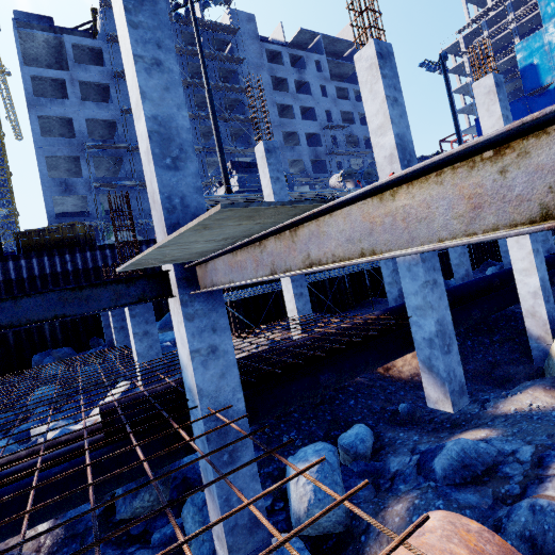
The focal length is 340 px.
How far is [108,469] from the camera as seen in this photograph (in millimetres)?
5678

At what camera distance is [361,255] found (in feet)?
6.60

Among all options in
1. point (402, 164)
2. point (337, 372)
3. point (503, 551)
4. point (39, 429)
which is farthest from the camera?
point (39, 429)

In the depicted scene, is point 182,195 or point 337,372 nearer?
point 182,195

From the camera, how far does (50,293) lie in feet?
13.1

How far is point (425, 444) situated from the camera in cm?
719

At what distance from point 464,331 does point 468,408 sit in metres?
4.60

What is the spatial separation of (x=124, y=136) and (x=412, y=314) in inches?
1493

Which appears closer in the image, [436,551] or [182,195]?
[436,551]

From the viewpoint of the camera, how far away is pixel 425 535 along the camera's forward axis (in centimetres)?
242

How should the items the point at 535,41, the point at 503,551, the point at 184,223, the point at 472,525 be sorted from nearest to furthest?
the point at 503,551 → the point at 472,525 → the point at 184,223 → the point at 535,41

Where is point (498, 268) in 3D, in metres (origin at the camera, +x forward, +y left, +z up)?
(20.50, -13.37, 0.58)

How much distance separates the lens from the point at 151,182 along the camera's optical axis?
15.3ft

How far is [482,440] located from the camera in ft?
21.1

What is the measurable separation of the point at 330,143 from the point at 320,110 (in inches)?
205

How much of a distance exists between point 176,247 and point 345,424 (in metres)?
7.48

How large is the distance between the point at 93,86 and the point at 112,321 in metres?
35.2

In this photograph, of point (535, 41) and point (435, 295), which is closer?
point (435, 295)

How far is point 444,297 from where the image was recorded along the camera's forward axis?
732 cm

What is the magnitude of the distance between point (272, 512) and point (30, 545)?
14.0ft

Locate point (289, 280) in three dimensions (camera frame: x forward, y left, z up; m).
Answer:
(11.40, -0.40, -0.07)

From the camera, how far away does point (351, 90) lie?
5438 centimetres

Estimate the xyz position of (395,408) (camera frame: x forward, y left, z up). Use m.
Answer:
(9.24, -3.16, -3.46)
